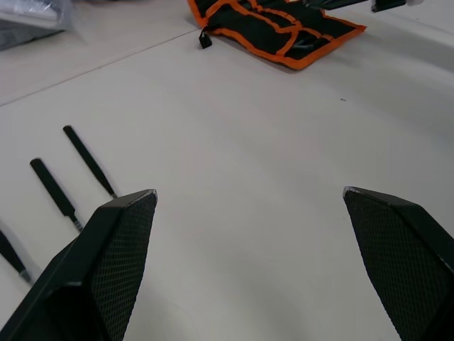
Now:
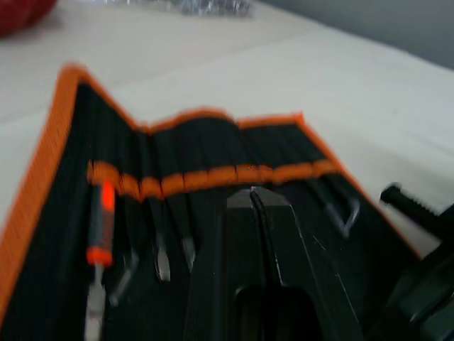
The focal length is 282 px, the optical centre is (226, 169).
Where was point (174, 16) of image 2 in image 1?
out of view
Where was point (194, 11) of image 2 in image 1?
out of view
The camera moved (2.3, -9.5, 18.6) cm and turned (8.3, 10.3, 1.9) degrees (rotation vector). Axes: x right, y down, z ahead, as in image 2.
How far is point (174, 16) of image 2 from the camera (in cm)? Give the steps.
In image 1: out of view, so can't triangulate
Depth ≈ 49.0 cm
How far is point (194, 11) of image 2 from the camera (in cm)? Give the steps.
In image 1: out of view, so can't triangulate
Depth ≈ 48.4 cm
